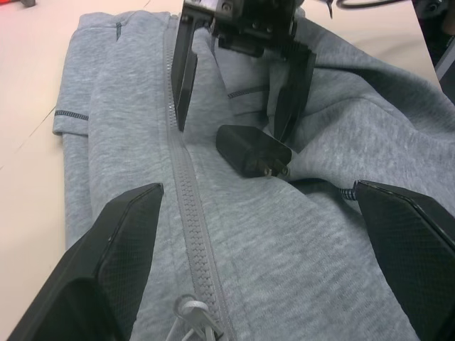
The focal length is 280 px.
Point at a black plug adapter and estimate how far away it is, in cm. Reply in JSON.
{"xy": [253, 153], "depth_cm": 17.0}
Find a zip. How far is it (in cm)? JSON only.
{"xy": [202, 266], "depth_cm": 13.0}
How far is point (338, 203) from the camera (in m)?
0.138
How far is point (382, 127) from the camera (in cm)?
14.8
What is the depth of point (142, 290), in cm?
7.9
